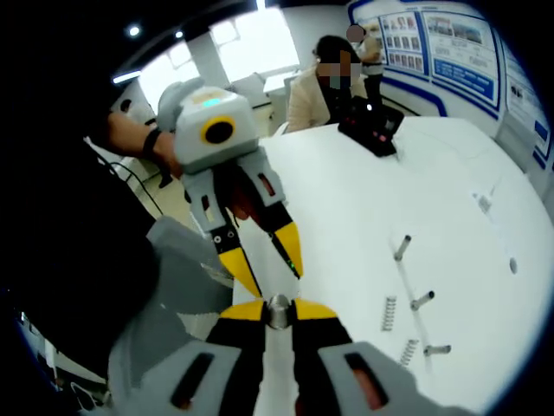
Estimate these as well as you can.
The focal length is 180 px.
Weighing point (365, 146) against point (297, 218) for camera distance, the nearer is point (297, 218).
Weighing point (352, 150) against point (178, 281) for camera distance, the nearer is point (178, 281).
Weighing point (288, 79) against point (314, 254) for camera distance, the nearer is point (314, 254).
